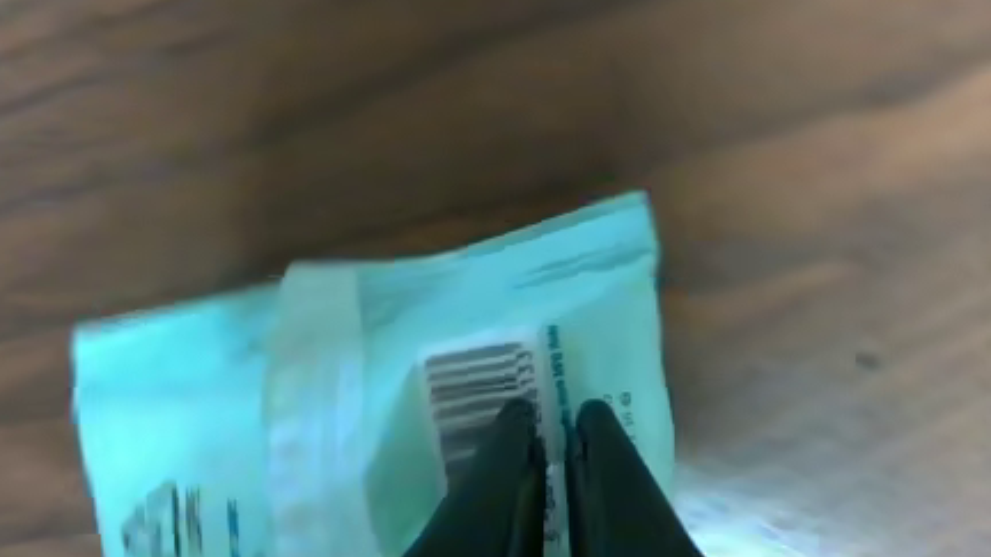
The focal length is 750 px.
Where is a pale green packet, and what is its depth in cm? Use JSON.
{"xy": [359, 427], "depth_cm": 9.6}
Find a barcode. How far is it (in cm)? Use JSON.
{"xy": [480, 388], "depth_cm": 9.7}
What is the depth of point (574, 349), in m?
0.10
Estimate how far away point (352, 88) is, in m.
0.11
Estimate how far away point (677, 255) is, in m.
0.11
